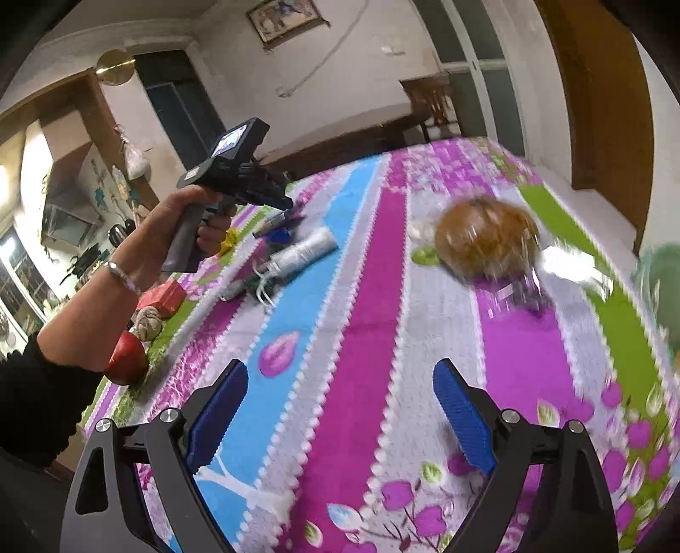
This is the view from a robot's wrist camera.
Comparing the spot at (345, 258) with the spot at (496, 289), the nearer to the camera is the spot at (496, 289).
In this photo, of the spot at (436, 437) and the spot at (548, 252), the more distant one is the spot at (548, 252).
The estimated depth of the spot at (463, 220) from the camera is 19.2 cm.
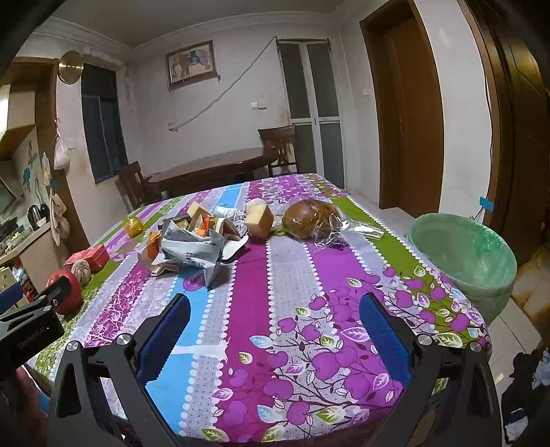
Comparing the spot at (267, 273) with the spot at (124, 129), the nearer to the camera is the spot at (267, 273).
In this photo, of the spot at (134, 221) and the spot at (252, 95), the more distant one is the spot at (252, 95).
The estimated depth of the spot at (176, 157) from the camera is 230.8 cm.
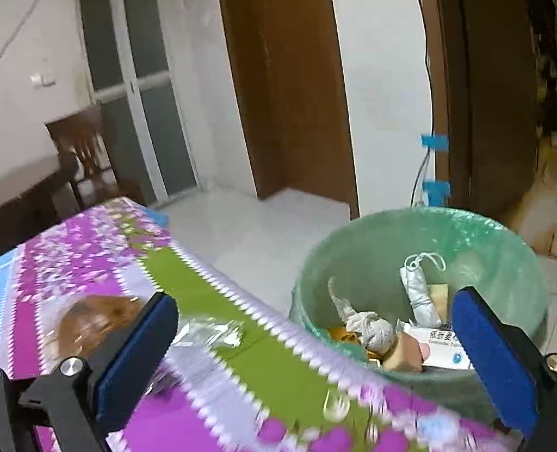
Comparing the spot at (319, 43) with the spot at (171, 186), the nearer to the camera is the spot at (319, 43).
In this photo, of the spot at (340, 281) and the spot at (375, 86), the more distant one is the spot at (375, 86).
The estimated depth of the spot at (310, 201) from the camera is 217.0 cm.
